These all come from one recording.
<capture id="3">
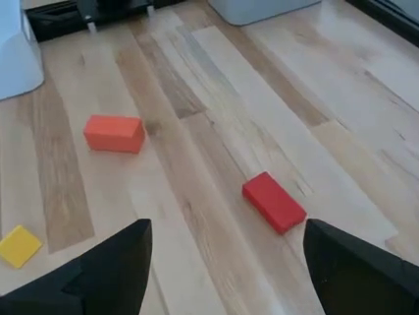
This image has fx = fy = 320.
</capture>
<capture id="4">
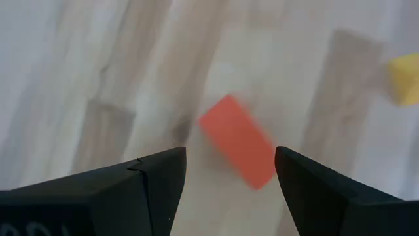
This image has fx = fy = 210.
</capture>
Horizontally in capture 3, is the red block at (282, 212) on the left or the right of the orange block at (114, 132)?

Right.

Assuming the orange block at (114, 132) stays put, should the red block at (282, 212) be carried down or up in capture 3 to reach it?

Up.

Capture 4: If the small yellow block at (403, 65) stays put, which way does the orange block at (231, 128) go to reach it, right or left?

Right.

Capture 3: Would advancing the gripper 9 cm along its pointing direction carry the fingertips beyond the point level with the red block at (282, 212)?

No.

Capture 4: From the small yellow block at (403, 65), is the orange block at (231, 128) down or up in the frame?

Down.

